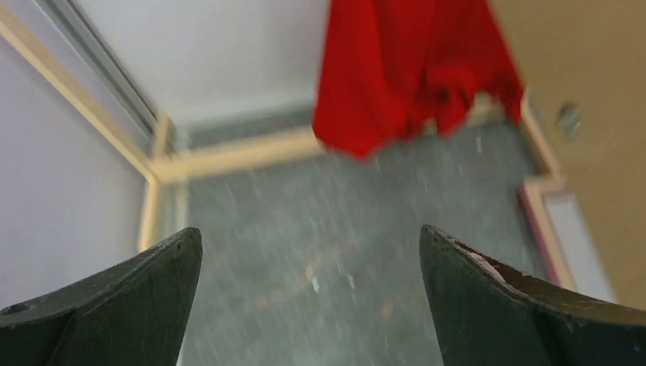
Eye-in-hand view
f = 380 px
Guess how far the spot at column 561, row 213 is from the lens. In m, please. No need to be exact. Answer in JSON.
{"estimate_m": 0.51}
what is distance of the spot at column 380, row 296 to the camera
In m, please. No need to be exact. Answer in JSON.
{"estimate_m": 0.48}
depth of the spot at column 168, row 173 relative to the spot at column 548, row 196, how much more
In m, please. No need to be exact. Answer in JSON.
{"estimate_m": 0.09}
Is the spot at column 135, row 246 more distant from the camera than 0.88 m? Answer in JSON.
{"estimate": false}
How far from the camera would you say the spot at column 426, row 65 is, in m? No need to be exact. Answer in JSON.
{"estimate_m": 0.52}
What's the length of the vector from the spot at column 426, row 65 to the spot at column 168, row 173, in m? No need to be exact. Answer in JSON.
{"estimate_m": 0.43}
